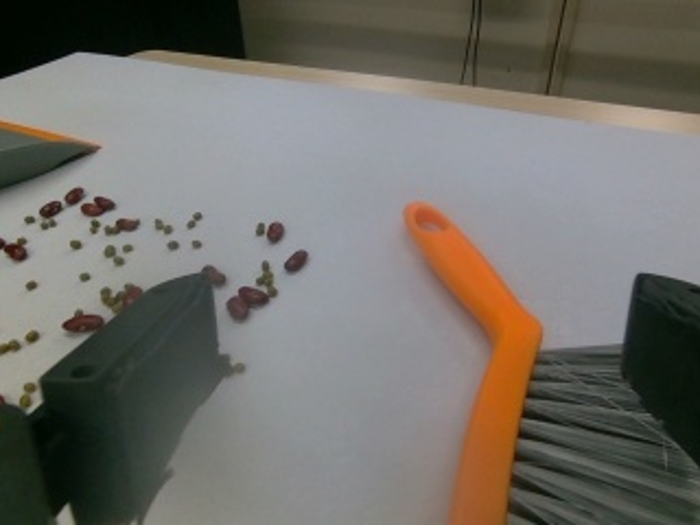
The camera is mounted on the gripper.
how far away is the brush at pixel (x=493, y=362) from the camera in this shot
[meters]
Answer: 0.185 meters.
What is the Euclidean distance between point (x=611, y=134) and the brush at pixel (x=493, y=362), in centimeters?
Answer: 25.0 centimeters.
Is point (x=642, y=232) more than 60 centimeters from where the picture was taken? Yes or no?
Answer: No.
